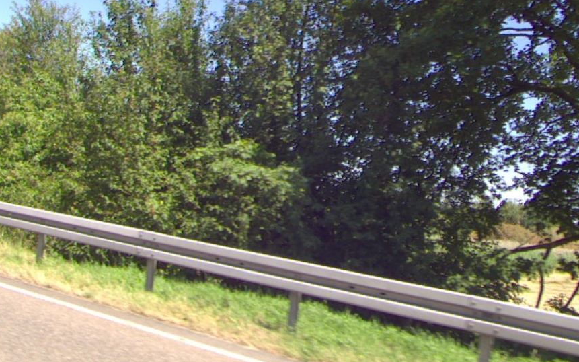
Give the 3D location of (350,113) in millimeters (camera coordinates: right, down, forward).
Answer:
(949, -1027, 10551)

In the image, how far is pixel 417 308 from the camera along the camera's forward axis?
6.19m

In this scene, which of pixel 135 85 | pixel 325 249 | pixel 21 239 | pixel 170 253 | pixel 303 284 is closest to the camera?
pixel 303 284

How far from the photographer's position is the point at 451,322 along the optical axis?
6054mm

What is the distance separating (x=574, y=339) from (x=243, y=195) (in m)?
6.41

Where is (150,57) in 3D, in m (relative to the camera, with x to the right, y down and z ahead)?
(-2.51, -2.14, 11.96)

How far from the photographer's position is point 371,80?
10275 millimetres

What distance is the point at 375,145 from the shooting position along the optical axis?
10.3 m

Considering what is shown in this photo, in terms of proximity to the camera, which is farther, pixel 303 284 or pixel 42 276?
pixel 42 276

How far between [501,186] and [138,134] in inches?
291

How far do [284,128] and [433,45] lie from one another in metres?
2.95

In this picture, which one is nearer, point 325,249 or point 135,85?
point 325,249

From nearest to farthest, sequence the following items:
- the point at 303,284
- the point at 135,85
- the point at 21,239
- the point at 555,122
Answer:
1. the point at 303,284
2. the point at 135,85
3. the point at 21,239
4. the point at 555,122

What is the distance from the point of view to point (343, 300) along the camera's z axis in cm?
658

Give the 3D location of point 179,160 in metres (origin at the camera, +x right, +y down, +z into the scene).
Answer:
(-1.89, -0.33, 11.25)

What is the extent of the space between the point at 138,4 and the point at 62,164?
3.67 metres

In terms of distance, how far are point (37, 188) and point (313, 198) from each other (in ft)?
16.6

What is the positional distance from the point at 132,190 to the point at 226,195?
214 centimetres

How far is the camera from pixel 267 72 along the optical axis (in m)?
12.2

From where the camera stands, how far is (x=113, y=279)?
28.7ft

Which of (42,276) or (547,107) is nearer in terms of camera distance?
(42,276)

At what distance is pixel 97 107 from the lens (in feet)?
43.7

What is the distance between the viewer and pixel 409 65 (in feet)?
30.8
